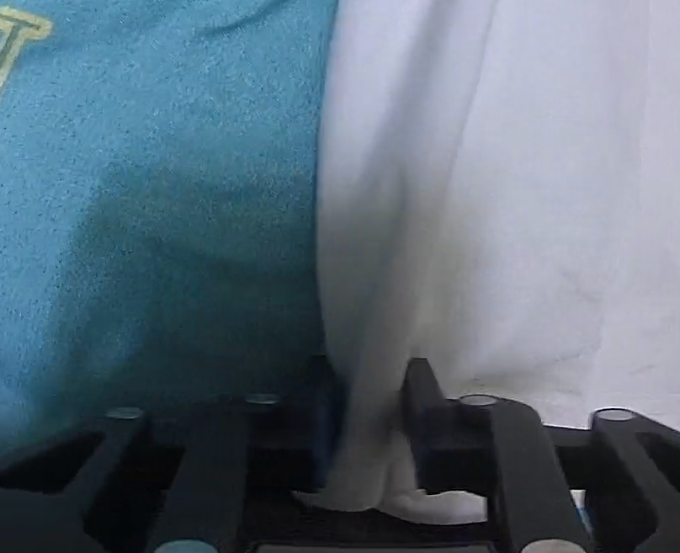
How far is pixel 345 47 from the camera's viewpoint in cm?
15.3

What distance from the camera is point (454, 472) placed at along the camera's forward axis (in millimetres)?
98

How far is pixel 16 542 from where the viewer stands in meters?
0.06

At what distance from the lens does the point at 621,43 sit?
0.18 m

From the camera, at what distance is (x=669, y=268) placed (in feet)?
0.65

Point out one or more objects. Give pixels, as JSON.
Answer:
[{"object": "teal bedspread", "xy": [47, 159]}, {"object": "white garment", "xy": [577, 41]}]

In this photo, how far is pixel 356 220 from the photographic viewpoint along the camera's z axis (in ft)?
0.49

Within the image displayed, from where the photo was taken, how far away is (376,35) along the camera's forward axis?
15.1cm
